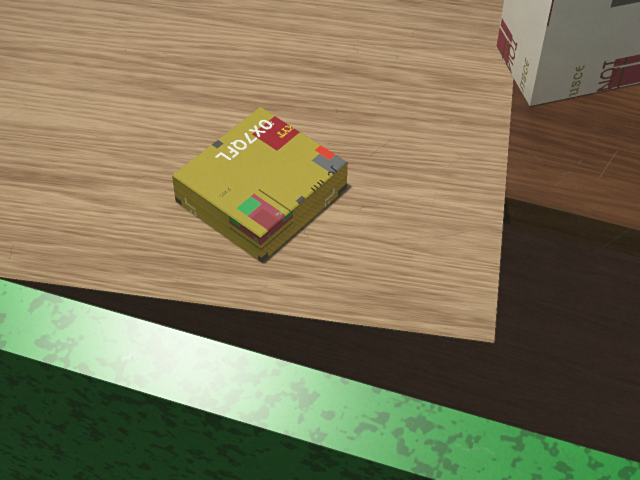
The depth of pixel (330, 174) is 71.1cm.
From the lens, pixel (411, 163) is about 75.2cm away.
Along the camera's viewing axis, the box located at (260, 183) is 70.5cm out.
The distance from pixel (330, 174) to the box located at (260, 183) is 4.4cm.
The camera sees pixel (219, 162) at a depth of 71.6cm.
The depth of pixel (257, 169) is 71.3cm.
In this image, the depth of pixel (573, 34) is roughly 74.3cm.
